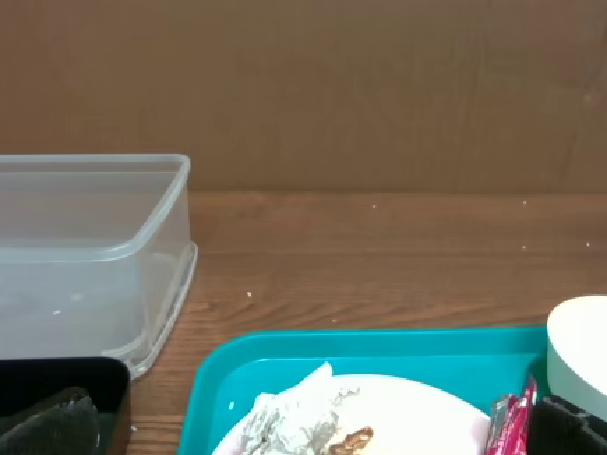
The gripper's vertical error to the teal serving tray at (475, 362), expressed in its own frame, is 148mm down.
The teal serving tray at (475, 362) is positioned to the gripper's right.
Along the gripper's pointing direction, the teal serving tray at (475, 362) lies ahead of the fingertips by 195mm.
